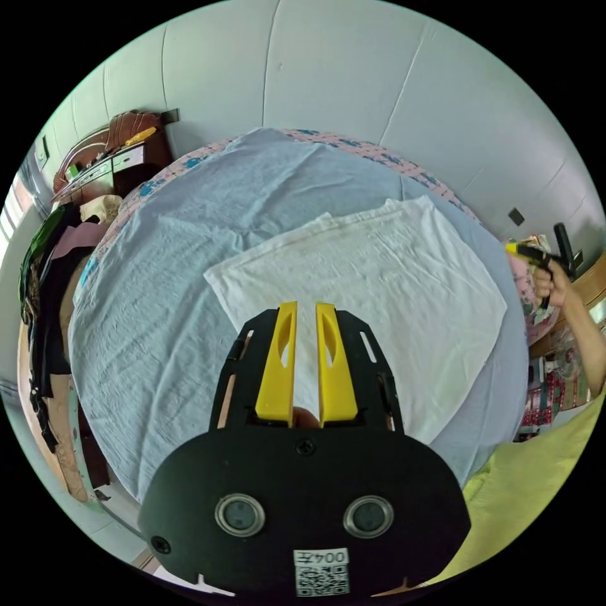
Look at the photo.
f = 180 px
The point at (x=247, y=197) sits 40.5 cm from the camera.
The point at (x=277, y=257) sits 32.7 cm from the camera.
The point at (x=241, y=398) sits 6.4 cm from the camera.
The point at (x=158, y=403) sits 21.6 cm from the camera.
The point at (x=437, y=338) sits 32.1 cm from the camera.
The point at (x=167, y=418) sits 21.1 cm from the camera.
